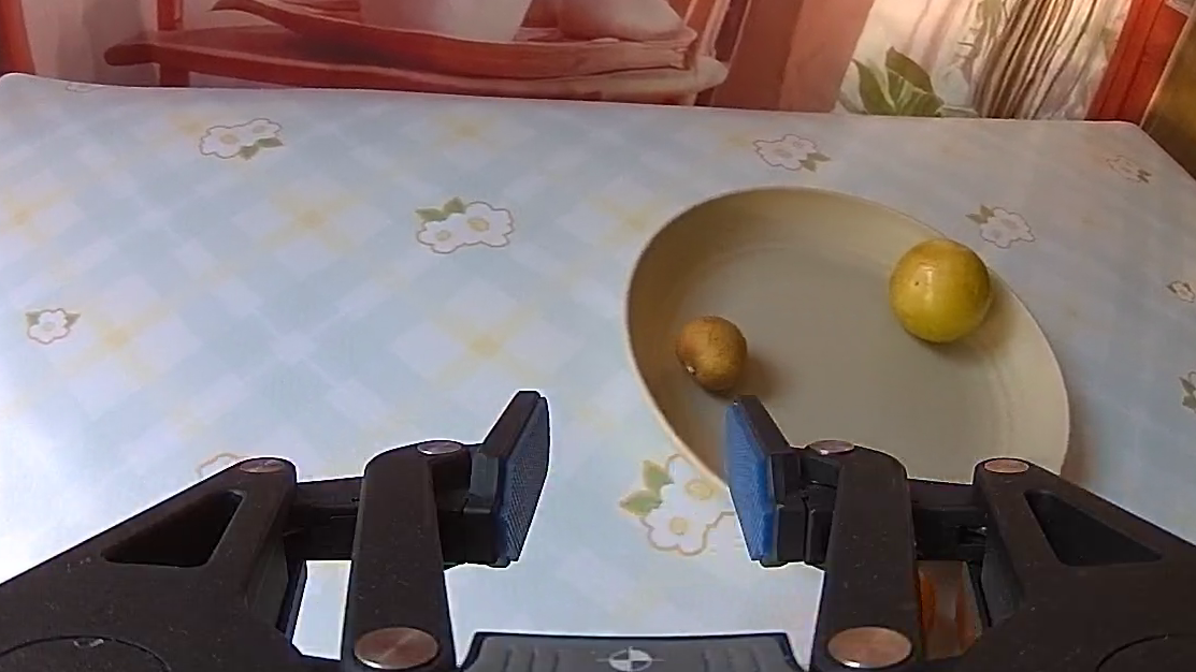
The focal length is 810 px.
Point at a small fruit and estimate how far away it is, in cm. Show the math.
Pixel: (937, 292)
Edge pixels: (917, 336), (963, 245)
Span in pixels = √((963 - 917)² + (336 - 245)²) = 102 px
Physical span ≈ 4.5 cm
Depth = focal length × physical span / span in pixels = 810 × 4.5 / 102 = 35.7 cm
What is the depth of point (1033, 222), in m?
0.459
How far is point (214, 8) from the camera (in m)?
0.494
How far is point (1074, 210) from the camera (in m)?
0.480
